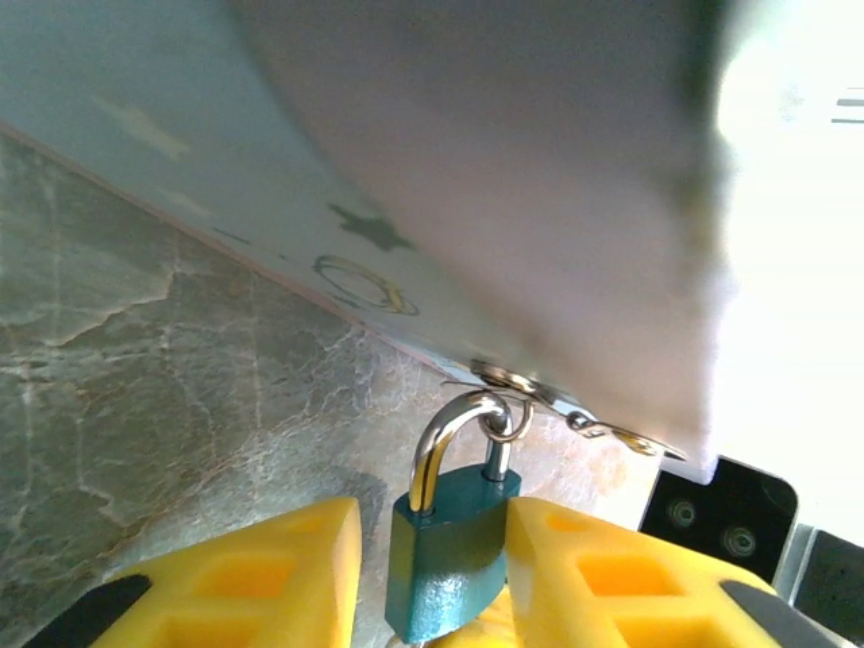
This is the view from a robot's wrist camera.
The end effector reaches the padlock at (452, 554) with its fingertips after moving 0.4cm right, 0.4cm down and 0.4cm back.
